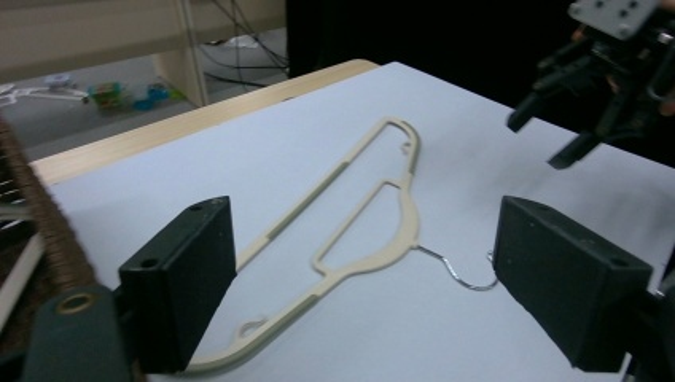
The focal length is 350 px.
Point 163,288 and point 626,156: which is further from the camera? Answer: point 626,156
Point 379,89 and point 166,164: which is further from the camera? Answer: point 379,89
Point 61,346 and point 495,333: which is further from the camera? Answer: point 495,333
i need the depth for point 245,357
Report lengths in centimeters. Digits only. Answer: 25
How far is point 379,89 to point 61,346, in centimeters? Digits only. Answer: 59
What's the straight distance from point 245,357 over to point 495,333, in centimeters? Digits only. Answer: 20
